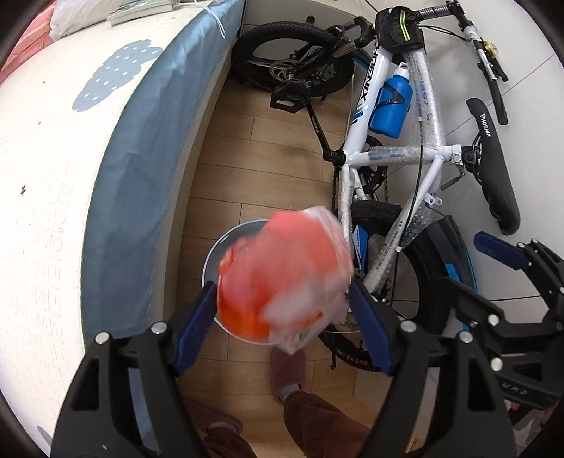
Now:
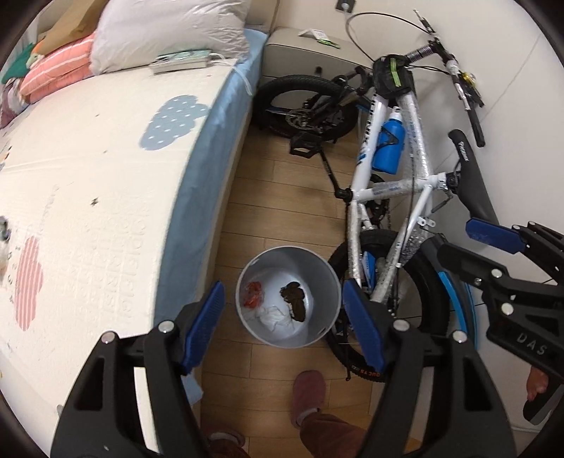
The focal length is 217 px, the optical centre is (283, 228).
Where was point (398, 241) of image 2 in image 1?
[401, 221]
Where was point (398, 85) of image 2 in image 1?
[408, 39]
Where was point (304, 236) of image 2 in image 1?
[285, 201]
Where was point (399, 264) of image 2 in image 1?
[399, 248]
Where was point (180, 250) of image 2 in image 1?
[116, 242]
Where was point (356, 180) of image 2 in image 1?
[349, 142]
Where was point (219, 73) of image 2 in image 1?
[186, 14]
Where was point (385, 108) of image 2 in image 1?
[388, 63]
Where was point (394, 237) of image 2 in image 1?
[394, 214]
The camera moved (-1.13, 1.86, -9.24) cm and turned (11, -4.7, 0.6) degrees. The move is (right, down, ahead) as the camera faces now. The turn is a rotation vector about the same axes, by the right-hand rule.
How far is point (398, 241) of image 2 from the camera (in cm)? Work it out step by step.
Same point in image 1: (401, 221)
Lens distortion: too large to triangulate
Depth ≈ 39.8 cm
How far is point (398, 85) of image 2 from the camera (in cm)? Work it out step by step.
Same point in image 1: (408, 39)
Lens distortion: too large to triangulate
Depth ≈ 40.3 cm
